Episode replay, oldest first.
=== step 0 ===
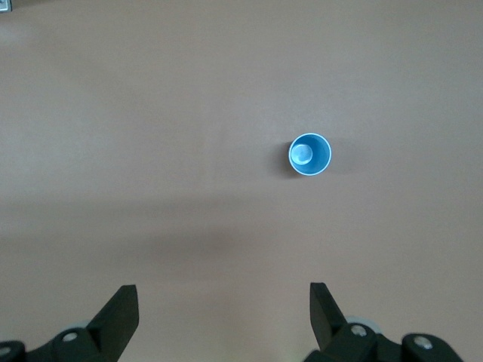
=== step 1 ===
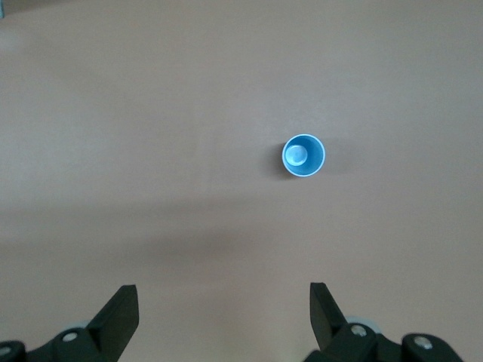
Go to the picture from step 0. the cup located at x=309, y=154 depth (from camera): 633 mm
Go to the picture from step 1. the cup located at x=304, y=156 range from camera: 632 mm
